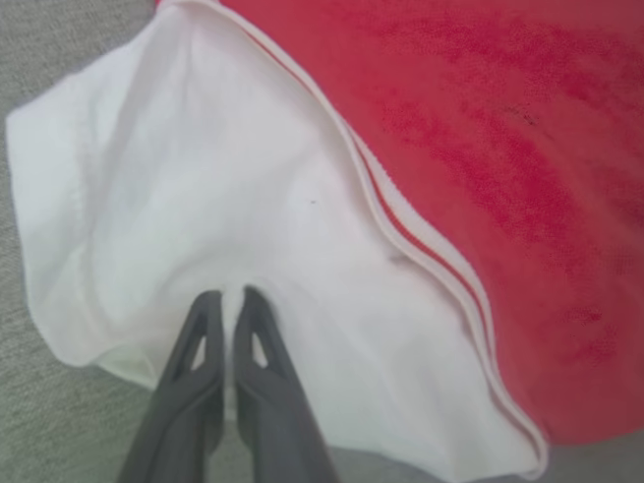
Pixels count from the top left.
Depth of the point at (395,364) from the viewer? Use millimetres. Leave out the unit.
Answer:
131
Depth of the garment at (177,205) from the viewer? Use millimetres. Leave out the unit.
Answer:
126
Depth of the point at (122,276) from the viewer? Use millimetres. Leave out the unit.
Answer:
118
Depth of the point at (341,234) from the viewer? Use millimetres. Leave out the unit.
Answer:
140
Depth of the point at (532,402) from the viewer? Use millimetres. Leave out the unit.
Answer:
144
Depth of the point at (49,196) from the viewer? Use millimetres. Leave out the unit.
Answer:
117
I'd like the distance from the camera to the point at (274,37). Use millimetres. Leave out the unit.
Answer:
156
